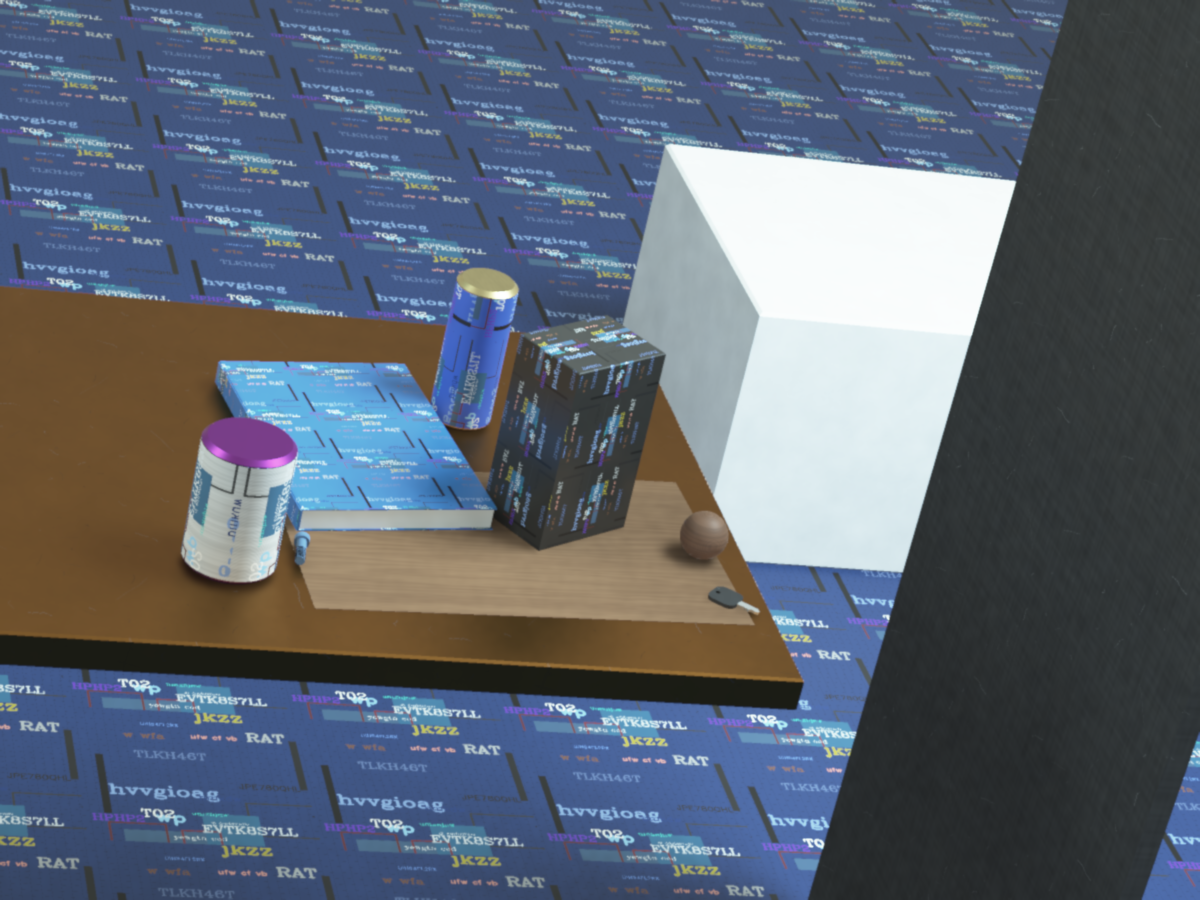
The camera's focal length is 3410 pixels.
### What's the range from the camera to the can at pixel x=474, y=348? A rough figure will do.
roughly 2.9 meters

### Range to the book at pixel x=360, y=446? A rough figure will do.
roughly 2.8 meters

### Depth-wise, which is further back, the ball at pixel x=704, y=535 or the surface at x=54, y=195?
the surface at x=54, y=195

